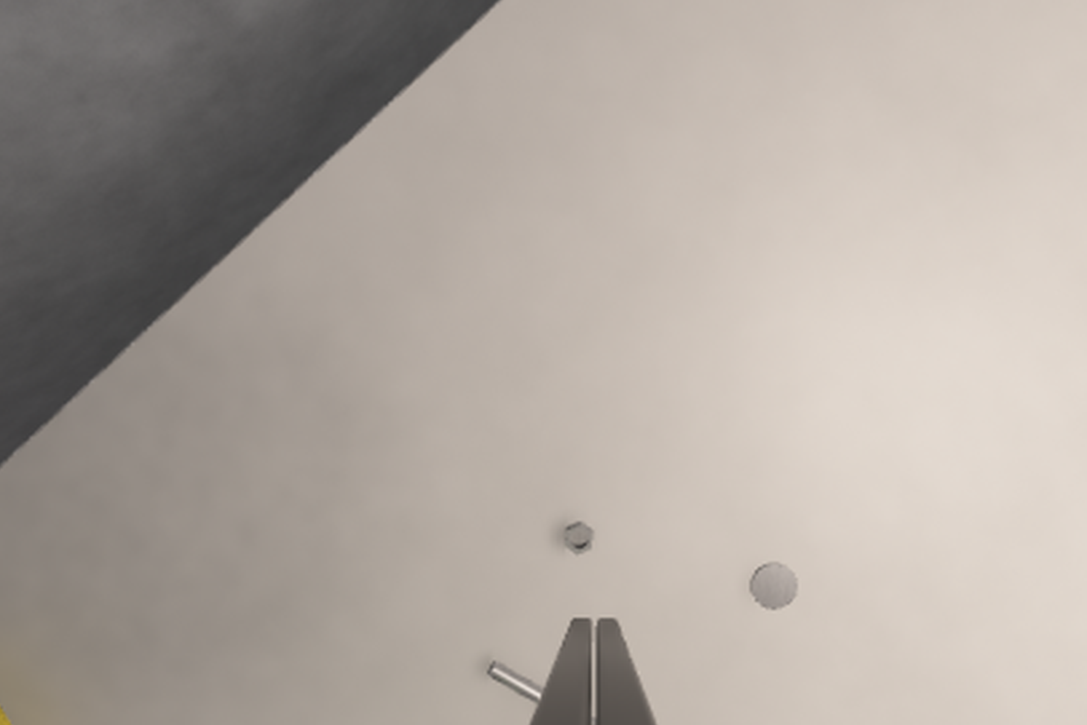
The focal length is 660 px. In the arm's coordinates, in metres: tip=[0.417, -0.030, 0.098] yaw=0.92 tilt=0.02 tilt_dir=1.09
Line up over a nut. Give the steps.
Nut: pixel (576, 547)
Going straight down, the gripper lands at: (588, 487)
Offset right in the image ≈ -0.005 m
Offset up in the image ≈ -0.028 m
Image right, in the arm's axes = (cos(yaw), sin(yaw)) = (cos(0.92), sin(0.92)) = (0.606, 0.796)
Image up, in the arm's axes = (-sin(yaw), cos(yaw)) = (-0.796, 0.606)
Move = offset right · image right + offset up · image up = -0.005 · (0.606, 0.796) + (-0.028) · (-0.796, 0.606) = (0.019, -0.021) m
Target = tip + move = (0.417, -0.030) + (0.019, -0.021) = (0.436, -0.051) m
Distance to move = √(0.019² + (-0.021)²) = 0.028 m
Already lined up (within 0.02 m)? 0.028 ≥ 0.02, so no
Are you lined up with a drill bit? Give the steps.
Drill bit: pixel (520, 686)
Going straight down, the gripper lands at: (588, 487)
Offset right in the image ≈ -0.032 m
Offset up in the image ≈ -0.095 m
Image right, in the arm's axes = (cos(yaw), sin(yaw)) = (cos(0.92), sin(0.92)) = (0.606, 0.796)
Image up, in the arm's axes = (-sin(yaw), cos(yaw)) = (-0.796, 0.606)
Move = offset right · image right + offset up · image up = -0.032 · (0.606, 0.796) + (-0.095) · (-0.796, 0.606) = (0.056, -0.083) m
Target = tip + move = (0.417, -0.030) + (0.056, -0.083) = (0.473, -0.113) m
Distance to move = √(0.056² + (-0.083)²) = 0.100 m
Lined up (within 0.02 m)? 0.100 ≥ 0.02, so no
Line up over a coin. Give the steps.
Coin: pixel (775, 587)
Going straight down, the gripper lands at: (588, 487)
Offset right in the image ≈ 0.092 m
Offset up in the image ≈ -0.048 m
Image right, in the arm's axes = (cos(yaw), sin(yaw)) = (cos(0.92), sin(0.92)) = (0.606, 0.796)
Image up, in the arm's axes = (-sin(yaw), cos(yaw)) = (-0.796, 0.606)
Move = offset right · image right + offset up · image up = 0.092 · (0.606, 0.796) + (-0.048) · (-0.796, 0.606) = (0.094, 0.044) m
Target = tip + move = (0.417, -0.030) + (0.094, 0.044) = (0.511, 0.014) m
Distance to move = √(0.094² + 0.044²) = 0.104 m
Already lined up (within 0.02 m)? 0.104 ≥ 0.02, so no
